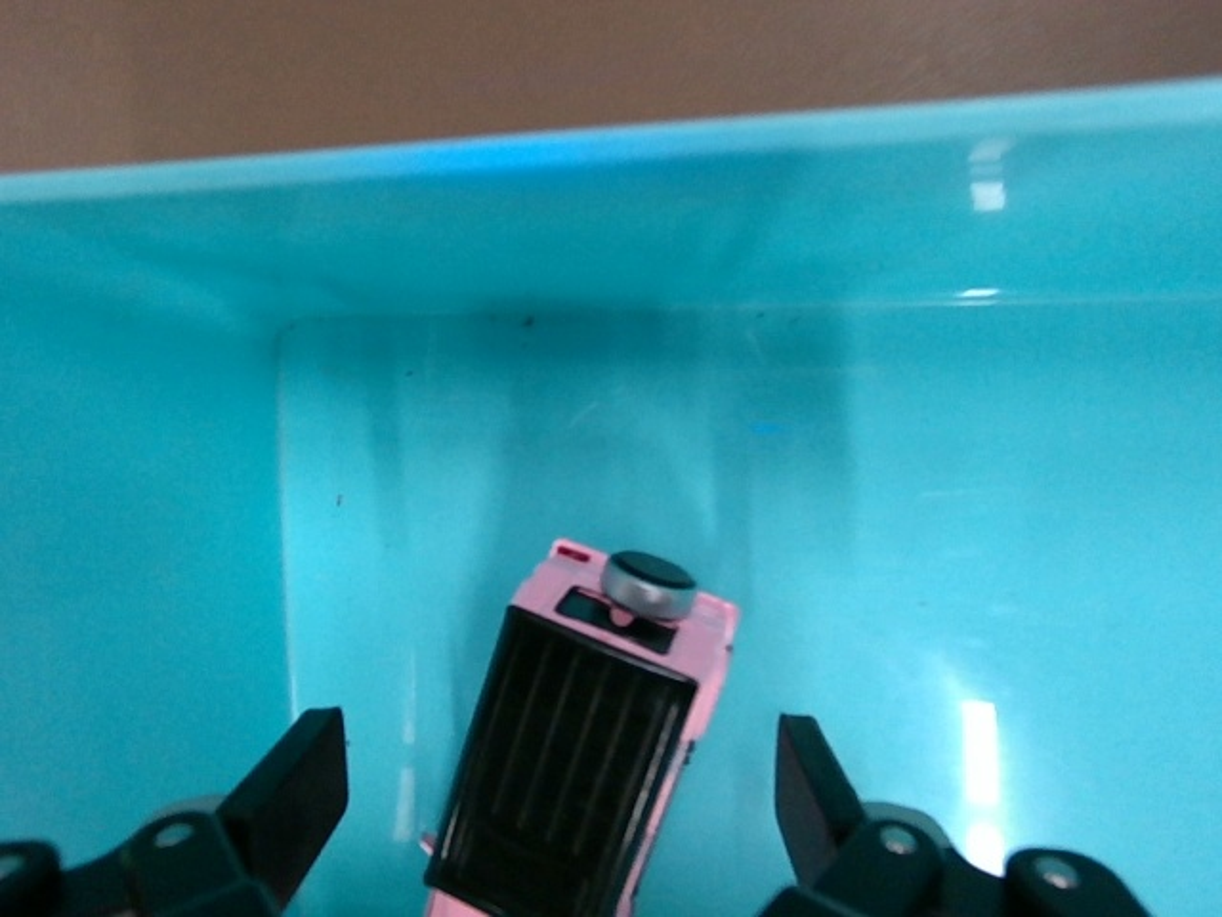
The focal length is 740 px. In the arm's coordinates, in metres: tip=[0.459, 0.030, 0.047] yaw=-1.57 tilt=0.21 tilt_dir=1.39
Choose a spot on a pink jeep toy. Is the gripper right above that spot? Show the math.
Pink jeep toy: pixel (583, 755)
Where the gripper would land: (567, 730)
Error right in the image ≈ 0.004 m
Error up in the image ≈ -0.004 m
Image right, in the arm's axes = (cos(yaw), sin(yaw)) = (cos(-1.57), sin(-1.57)) = (0.001, -1.000)
Image up, in the arm's axes = (-sin(yaw), cos(yaw)) = (1.000, 0.001)
Move = error right × image right + error up × image up = 0.004 × (0.001, -1.000) + (-0.004) × (1.000, 0.001) = (-0.004, -0.004) m
Target = tip + move = (0.459, 0.030) + (-0.004, -0.004) = (0.455, 0.026) m
Length of the move = √((-0.004)² + (-0.004)²) = 0.006 m
Lined up (within 0.02 m)? 0.006 < 0.02, so yes
